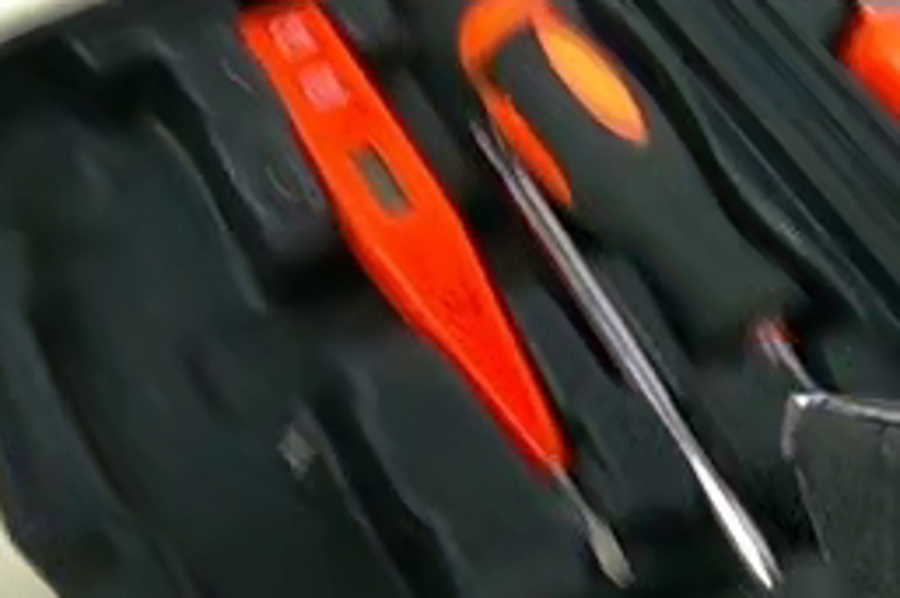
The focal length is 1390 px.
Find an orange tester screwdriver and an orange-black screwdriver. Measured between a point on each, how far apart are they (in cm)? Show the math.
Orange tester screwdriver: pixel (393, 236), depth ≈ 22.9 cm
Orange-black screwdriver: pixel (590, 124), depth ≈ 23.6 cm
Offset in the image plane ≈ 4.0 cm
Depth offset = 23.6 − 22.9 = 0.7 cm
Total distance = √(offset in the image plane² + depth offset²) = √(4.0² + 0.7²) = 4.1 cm
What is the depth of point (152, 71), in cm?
25.4
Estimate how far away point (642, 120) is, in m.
0.23
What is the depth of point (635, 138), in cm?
23.4
